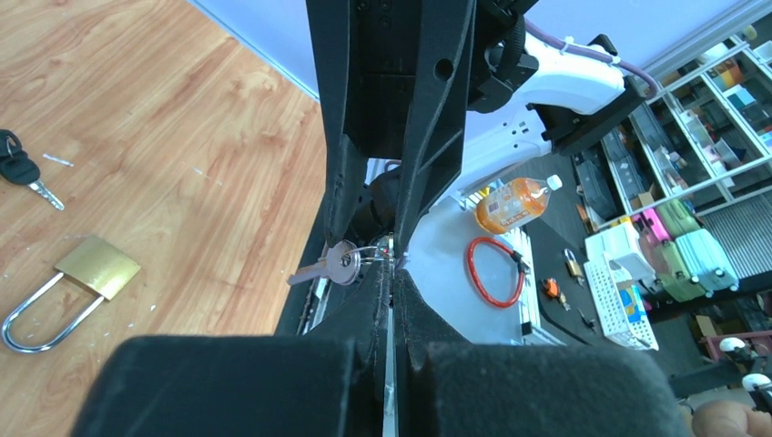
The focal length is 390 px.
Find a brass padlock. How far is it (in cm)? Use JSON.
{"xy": [95, 264], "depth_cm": 38.3}
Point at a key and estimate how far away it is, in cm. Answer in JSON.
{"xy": [20, 170], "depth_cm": 38.0}
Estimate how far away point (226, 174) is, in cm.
55.0
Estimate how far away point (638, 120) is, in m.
4.782
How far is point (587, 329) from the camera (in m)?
1.163
